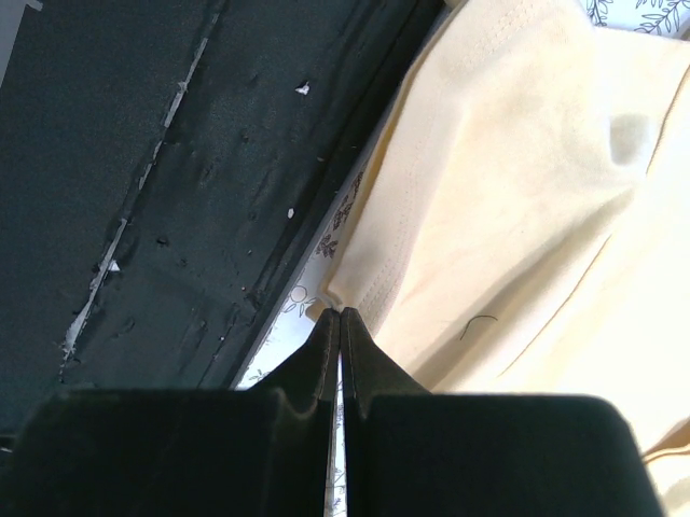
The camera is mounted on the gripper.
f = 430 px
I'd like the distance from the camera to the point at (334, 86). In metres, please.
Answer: Depth: 0.168 m.
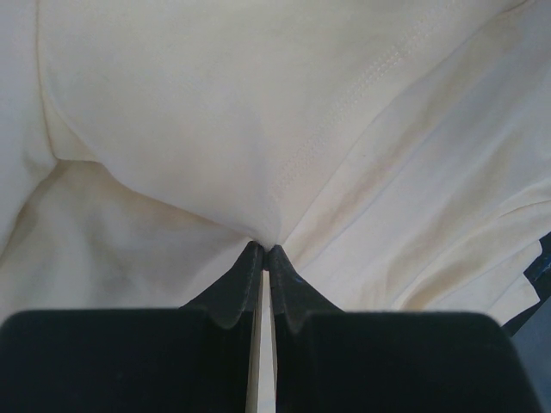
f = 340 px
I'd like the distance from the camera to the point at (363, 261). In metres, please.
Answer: Depth: 0.220 m.
